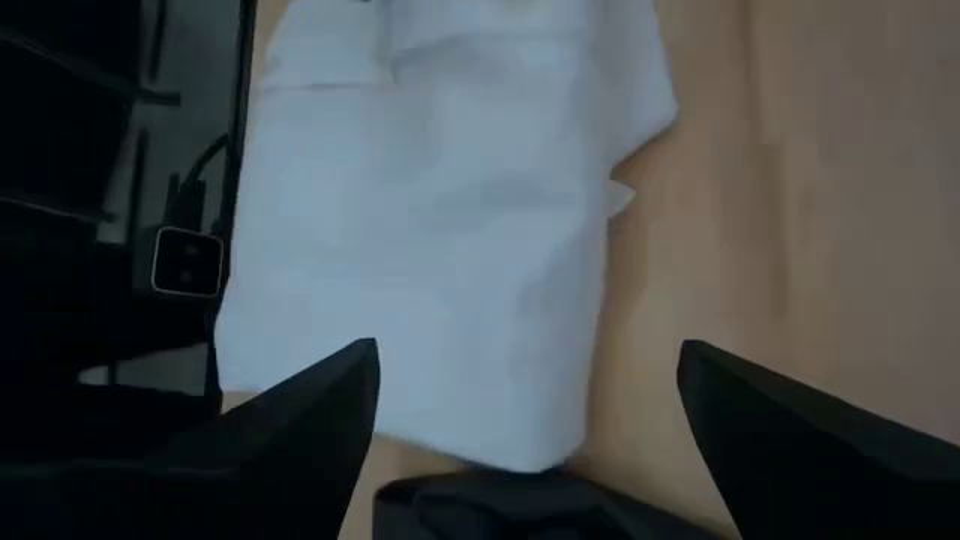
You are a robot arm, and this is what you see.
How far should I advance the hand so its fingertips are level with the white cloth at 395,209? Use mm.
126mm
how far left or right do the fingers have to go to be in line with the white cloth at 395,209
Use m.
0.051m left
